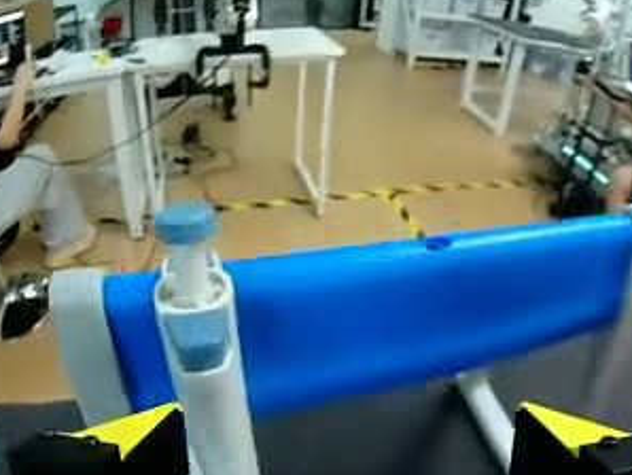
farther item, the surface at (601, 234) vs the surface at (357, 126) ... The surface at (357, 126)
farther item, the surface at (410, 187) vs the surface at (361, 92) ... The surface at (361, 92)
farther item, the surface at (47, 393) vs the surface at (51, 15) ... The surface at (51, 15)
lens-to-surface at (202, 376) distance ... 0.4 ft
